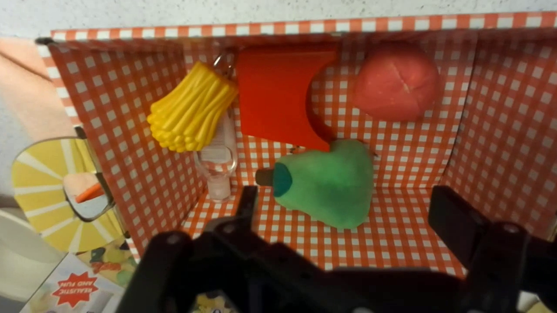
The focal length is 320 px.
the plushy seen at [324, 183] grasp width = 8 centimetres.
the red round toy seen at [398, 82] grasp width = 5 centimetres.
line length the plushy seen at [324, 183] to the red round toy seen at [398, 82] = 8 centimetres.
